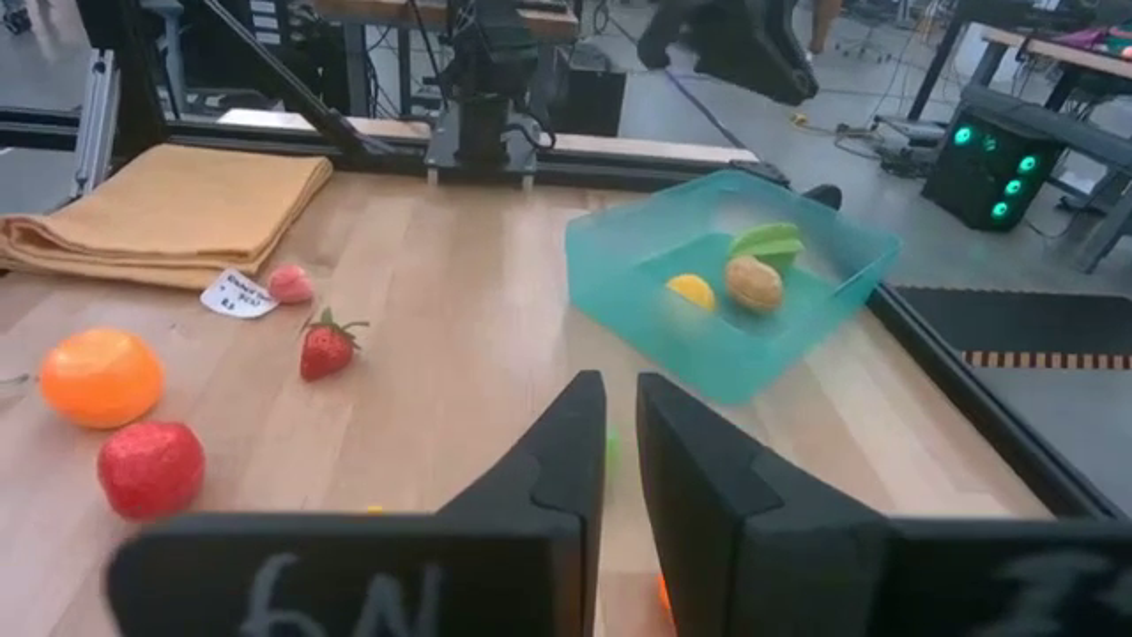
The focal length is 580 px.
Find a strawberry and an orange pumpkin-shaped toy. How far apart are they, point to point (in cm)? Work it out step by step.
Strawberry: at (328, 342), depth ~ 37.2 cm
Orange pumpkin-shaped toy: at (99, 372), depth ~ 29.6 cm
Offset across the image ~ 8.9 cm
Depth offset = 37.2 - 29.6 = 7.6 cm
Distance = sqrt(offset across the image**2 + depth offset**2) = sqrt(8.9**2 + 7.6**2) = 11.7 cm
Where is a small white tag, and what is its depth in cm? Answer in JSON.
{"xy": [234, 298], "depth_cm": 42.8}
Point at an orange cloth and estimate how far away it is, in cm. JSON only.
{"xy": [195, 211], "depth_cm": 50.0}
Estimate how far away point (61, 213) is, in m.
0.46
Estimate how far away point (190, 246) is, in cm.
44.7
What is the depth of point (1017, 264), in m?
2.49
